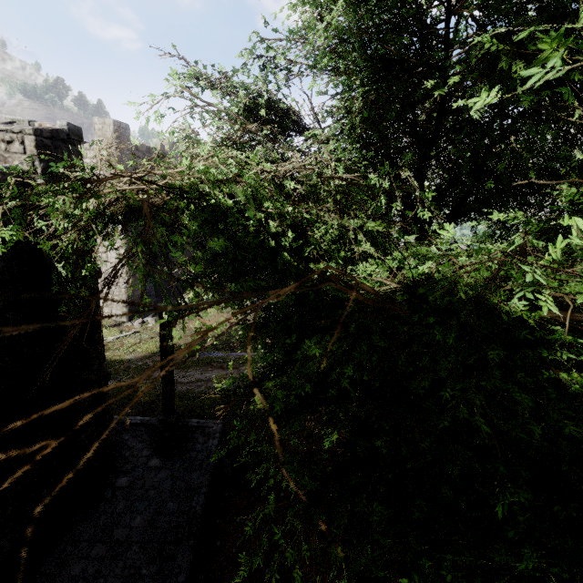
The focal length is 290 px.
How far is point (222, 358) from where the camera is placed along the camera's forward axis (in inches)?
639

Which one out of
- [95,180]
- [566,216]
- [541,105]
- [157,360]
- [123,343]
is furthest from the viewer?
[123,343]

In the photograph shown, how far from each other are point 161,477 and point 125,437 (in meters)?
2.23

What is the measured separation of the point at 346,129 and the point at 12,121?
670 cm

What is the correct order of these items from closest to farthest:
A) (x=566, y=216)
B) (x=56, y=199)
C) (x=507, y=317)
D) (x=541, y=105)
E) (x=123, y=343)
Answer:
(x=566, y=216) → (x=507, y=317) → (x=56, y=199) → (x=541, y=105) → (x=123, y=343)

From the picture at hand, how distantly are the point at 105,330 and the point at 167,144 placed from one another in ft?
44.5

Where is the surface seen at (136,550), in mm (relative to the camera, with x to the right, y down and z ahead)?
(-3653, 6095, 6855)

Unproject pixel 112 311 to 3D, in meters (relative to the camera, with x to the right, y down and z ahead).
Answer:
(-12.52, 1.37, 20.39)

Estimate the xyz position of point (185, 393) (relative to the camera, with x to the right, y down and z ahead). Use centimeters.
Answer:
(-484, 467, 1330)

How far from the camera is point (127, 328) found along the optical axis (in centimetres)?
1888

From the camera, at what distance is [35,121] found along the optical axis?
6.16 meters

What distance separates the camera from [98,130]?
16.5 m

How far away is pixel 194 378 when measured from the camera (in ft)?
47.0

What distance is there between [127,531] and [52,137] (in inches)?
356

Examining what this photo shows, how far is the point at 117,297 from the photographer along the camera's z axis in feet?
64.4

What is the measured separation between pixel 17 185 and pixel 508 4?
24.1ft

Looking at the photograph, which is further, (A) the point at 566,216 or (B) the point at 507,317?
(B) the point at 507,317

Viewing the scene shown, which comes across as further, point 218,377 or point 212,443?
point 218,377

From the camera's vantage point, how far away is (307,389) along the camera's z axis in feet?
5.47

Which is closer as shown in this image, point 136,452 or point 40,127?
point 40,127

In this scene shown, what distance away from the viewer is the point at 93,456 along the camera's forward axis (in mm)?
7734

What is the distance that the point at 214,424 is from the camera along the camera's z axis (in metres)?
10.7

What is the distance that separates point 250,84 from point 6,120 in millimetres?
5158
